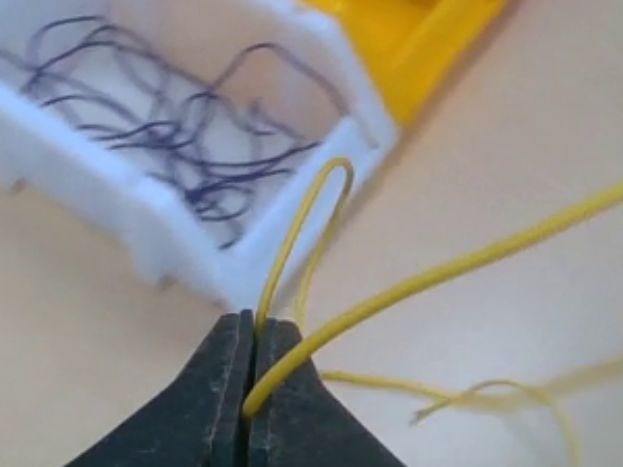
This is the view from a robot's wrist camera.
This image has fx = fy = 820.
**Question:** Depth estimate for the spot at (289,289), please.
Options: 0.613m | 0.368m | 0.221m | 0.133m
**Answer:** 0.368m

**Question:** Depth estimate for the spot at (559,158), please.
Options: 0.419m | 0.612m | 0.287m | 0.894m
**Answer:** 0.419m

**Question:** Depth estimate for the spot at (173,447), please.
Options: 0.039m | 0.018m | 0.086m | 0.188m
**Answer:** 0.086m

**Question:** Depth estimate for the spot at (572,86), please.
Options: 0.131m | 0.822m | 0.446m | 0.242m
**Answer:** 0.446m

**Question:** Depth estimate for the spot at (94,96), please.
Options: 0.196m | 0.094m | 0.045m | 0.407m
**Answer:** 0.407m

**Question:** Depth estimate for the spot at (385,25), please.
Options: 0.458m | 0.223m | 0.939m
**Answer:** 0.458m

